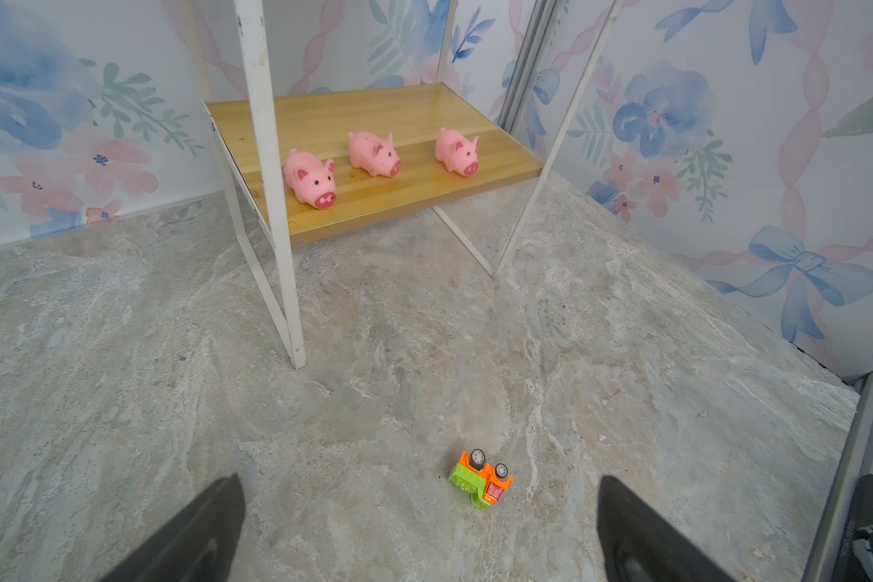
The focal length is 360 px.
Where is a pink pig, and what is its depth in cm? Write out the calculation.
Position in the image: (307, 176)
Edge pixels: (303, 202), (317, 157)
Apparent size = √((317 - 303)² + (202 - 157)²) = 47 px
Real size ≈ 3.3 cm
Distance from the camera = focal length · real size / apparent size = 360 · 3.3 / 47 = 25.3 cm
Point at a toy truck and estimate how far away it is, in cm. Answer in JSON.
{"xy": [480, 478], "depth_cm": 31.2}
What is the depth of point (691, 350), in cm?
48.7
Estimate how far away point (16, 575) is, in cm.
24.6
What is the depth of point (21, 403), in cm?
31.1
